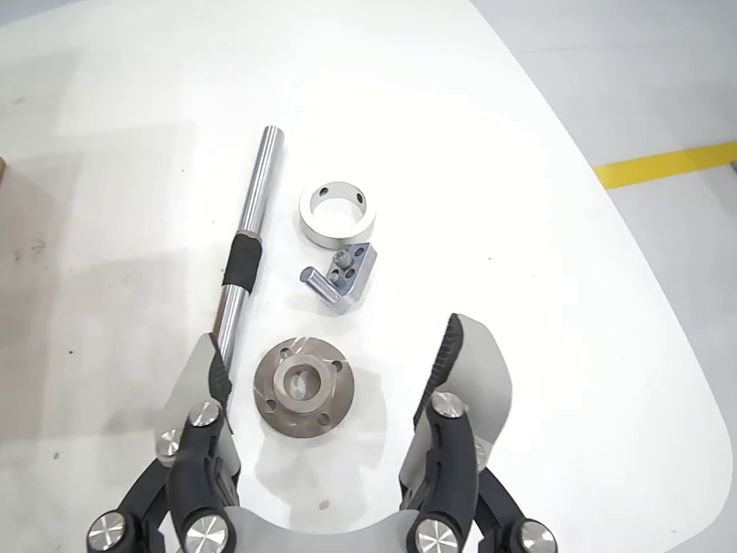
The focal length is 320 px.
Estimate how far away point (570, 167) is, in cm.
22.9
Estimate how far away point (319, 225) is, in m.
0.198
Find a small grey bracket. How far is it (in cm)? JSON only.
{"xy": [342, 286], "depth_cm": 18.2}
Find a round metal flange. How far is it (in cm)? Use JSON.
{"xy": [304, 384], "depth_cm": 17.3}
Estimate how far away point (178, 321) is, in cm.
19.2
